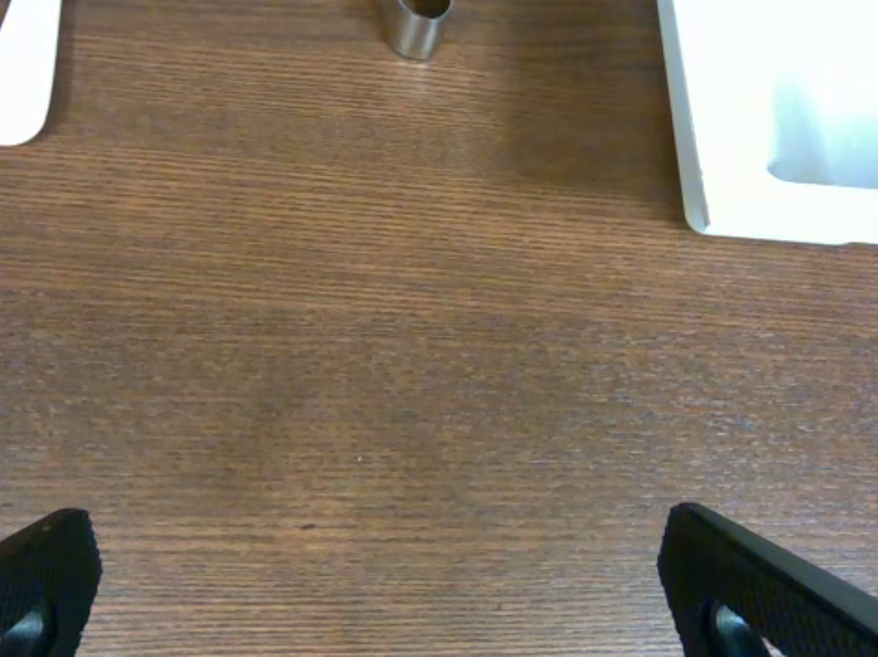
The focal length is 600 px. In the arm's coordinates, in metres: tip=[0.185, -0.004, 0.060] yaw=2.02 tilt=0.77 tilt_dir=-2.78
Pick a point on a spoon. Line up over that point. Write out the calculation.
Spoon: at (11, 103)
Spot straight below the gripper: (358, 531)
Offset right in the image ≈ -0.115 m
Offset up in the image ≈ 0.130 m
Image right, in the arm's axes = (cos(yaw), sin(yaw)) = (cos(2.02), sin(2.02)) = (-0.434, 0.901)
Image up, in the arm's axes = (-sin(yaw), cos(yaw)) = (-0.901, -0.434)
Move = offset right × image right + offset up × image up = -0.115 × (-0.434, 0.901) + 0.130 × (-0.901, -0.434) = (-0.067, -0.160) m
Goal = tip + move = (0.185, -0.004) + (-0.067, -0.160) = (0.118, -0.164) m
Length of the move = √((-0.067)² + (-0.160)²) = 0.173 m
Lined up to begin with (within 0.02 m)? 0.173 ≥ 0.02, so no
